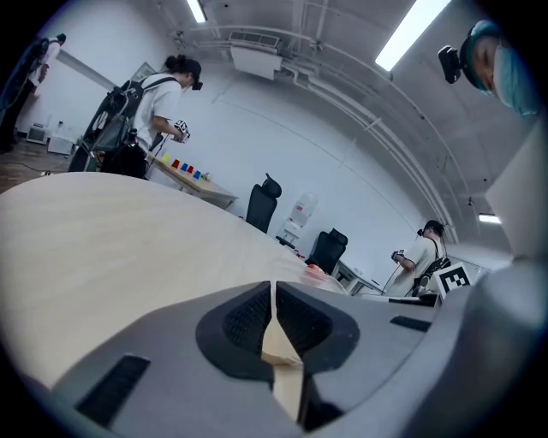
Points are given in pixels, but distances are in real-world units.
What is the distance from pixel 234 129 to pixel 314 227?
2.128m

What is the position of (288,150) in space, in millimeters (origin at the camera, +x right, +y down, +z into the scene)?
(258, -1083, 1939)

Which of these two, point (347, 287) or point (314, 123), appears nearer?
point (347, 287)

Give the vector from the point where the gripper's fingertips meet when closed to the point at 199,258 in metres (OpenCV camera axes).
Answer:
(-0.172, 0.037, 0.149)

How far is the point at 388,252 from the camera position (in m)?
2.063

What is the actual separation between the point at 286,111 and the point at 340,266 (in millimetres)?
2822

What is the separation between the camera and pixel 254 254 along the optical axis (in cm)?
45.1

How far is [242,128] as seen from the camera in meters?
1.915

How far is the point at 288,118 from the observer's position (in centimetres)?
190.1

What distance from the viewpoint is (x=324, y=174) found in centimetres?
195.9

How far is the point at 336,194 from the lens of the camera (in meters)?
1.979

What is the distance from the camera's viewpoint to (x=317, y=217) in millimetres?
2002

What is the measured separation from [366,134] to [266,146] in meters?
1.917

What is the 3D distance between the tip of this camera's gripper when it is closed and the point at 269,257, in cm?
39.5

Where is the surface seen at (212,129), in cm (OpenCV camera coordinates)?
(-106.1, -156.9, 190.9)

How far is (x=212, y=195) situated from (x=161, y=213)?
0.914 m

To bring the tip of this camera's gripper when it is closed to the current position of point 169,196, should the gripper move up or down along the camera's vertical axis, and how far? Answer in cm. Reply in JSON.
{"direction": "up", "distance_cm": 14.5}

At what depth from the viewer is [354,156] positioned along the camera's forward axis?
1932 millimetres

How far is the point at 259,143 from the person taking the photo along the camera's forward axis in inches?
76.08

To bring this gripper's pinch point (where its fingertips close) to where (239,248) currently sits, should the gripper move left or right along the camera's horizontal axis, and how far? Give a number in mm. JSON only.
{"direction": "left", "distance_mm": 122}

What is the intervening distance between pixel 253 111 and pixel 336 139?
1.535 metres

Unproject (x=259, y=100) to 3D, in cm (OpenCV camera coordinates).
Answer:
(-25.3, -215.0, 187.5)

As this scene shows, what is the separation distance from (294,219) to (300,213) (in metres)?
0.129

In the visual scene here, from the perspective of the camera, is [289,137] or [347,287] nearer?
[347,287]

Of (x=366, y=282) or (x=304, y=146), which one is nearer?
(x=366, y=282)
